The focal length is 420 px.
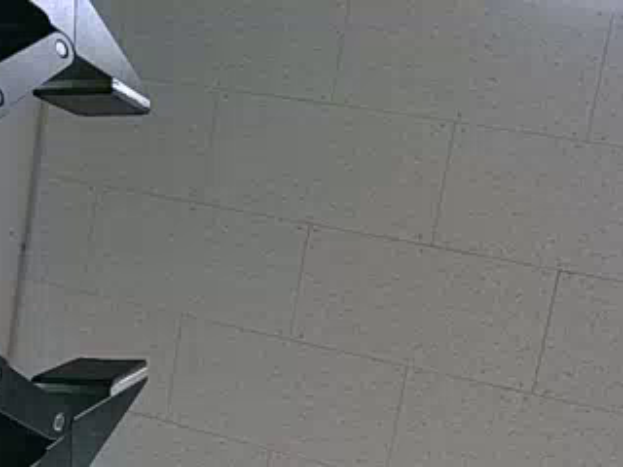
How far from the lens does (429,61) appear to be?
97.2 centimetres

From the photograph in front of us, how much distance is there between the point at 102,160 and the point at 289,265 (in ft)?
1.909

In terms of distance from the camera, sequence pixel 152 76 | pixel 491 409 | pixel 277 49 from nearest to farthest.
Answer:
pixel 491 409
pixel 277 49
pixel 152 76

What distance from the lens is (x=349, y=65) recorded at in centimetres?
101.2

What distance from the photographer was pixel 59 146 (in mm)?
1182

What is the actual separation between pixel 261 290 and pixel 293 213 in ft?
0.694

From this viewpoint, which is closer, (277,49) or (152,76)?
(277,49)

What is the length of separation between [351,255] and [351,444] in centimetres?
46.8

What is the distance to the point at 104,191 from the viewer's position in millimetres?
1157

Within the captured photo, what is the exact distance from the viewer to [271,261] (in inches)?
41.85

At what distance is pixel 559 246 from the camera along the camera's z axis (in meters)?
0.919

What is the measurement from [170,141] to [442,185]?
69.9 centimetres

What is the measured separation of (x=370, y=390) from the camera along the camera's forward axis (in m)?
1.015

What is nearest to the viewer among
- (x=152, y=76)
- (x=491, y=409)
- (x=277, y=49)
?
(x=491, y=409)

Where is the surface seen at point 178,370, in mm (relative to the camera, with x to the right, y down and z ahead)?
(-348, 361, 1120)

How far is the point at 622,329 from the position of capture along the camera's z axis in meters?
0.894

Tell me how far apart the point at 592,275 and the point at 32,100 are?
57.79 inches

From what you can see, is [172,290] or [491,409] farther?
[172,290]

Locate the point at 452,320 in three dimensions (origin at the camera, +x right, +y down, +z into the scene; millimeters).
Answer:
(334, 205, 972)

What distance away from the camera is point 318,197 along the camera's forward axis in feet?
3.396

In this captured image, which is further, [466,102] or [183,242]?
[183,242]

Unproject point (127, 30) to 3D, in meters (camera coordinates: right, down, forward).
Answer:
(-0.480, -0.533, 1.131)

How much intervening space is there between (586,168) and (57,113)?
53.02 inches
